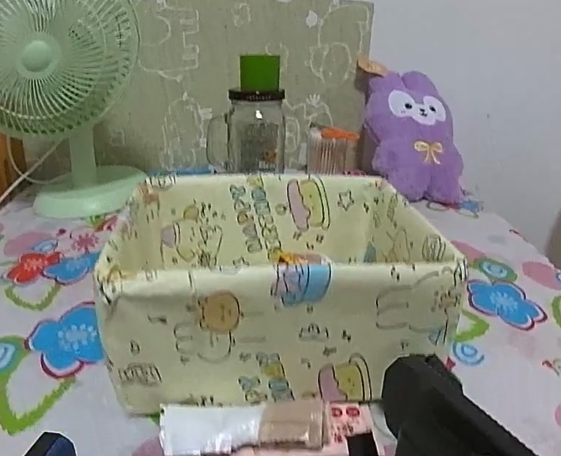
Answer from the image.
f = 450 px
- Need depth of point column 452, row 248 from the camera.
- Looking through the camera, point column 452, row 248 is about 9.6 inches away.
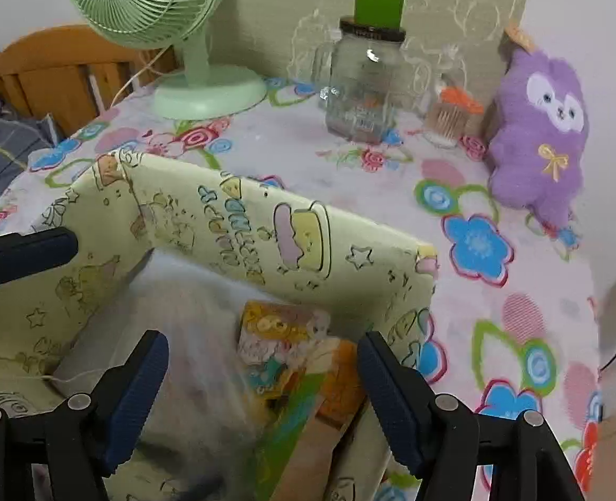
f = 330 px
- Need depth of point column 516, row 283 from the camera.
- Looking through the camera, point column 516, row 283 is about 10.2 inches away.
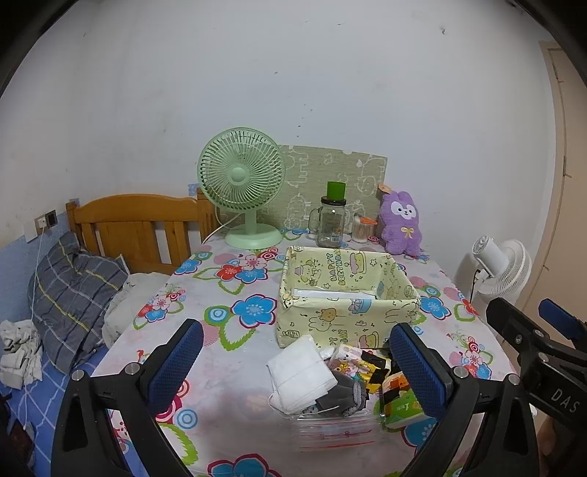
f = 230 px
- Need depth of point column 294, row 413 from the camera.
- Looking through the camera, point column 294, row 413 is about 8.7 inches away.
